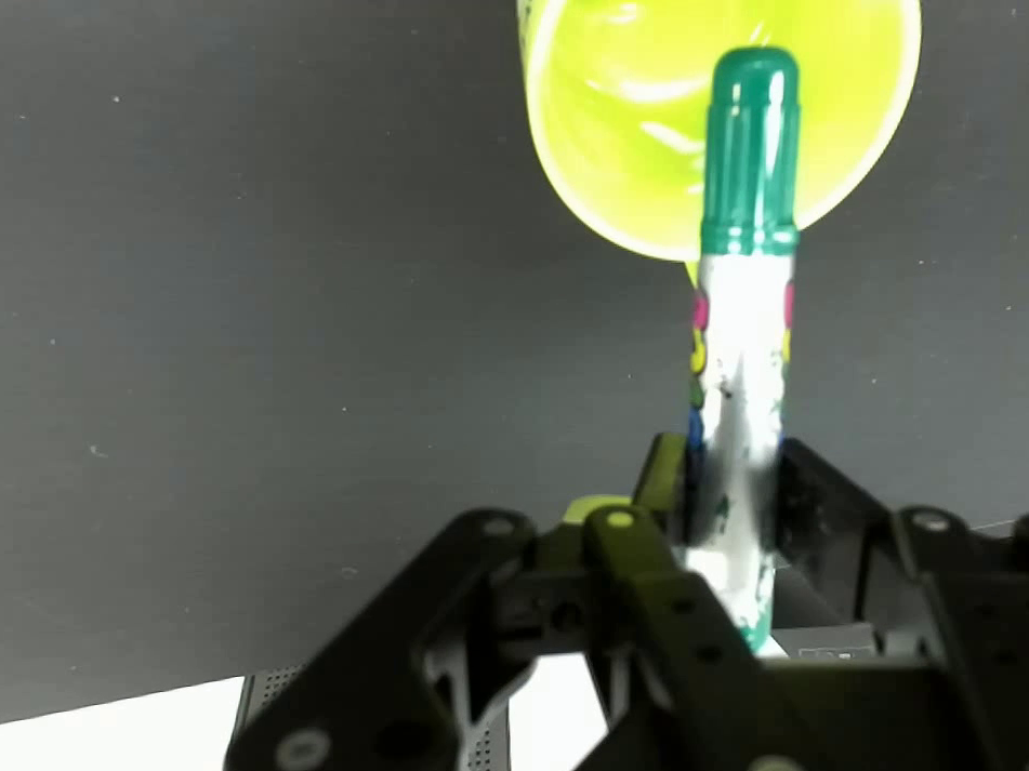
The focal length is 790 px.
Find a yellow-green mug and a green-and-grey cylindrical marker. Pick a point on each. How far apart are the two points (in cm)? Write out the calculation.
Yellow-green mug: at (620, 55), depth ≈ 25.2 cm
Green-and-grey cylindrical marker: at (750, 230), depth ≈ 15.2 cm
Offset across the image ≈ 7.9 cm
Depth offset = 25.2 − 15.2 = 10.0 cm
Total distance = √(offset across the image² + depth offset²) = √(7.9² + 10.0²) = 12.7 cm
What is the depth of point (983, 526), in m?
0.47
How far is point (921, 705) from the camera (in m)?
0.09
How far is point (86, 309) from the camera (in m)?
0.30
